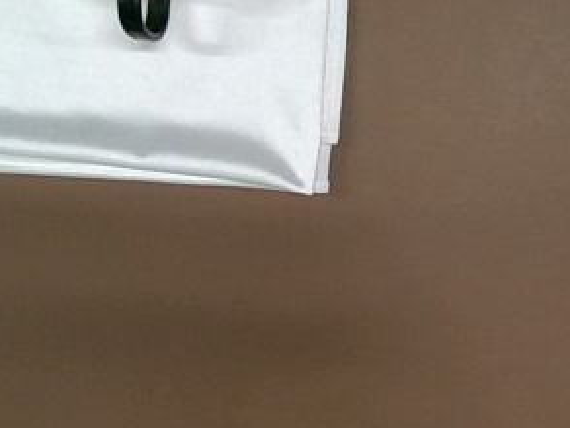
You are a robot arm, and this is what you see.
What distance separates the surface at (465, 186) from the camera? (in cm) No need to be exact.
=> About 56cm.
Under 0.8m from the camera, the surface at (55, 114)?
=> yes
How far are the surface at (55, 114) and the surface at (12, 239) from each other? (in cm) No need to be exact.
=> 10cm or so.
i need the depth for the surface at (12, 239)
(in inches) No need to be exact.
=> The camera is 25in from the surface at (12, 239).
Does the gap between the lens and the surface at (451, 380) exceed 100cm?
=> no
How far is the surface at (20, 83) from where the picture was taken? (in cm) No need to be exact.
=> Roughly 61cm.
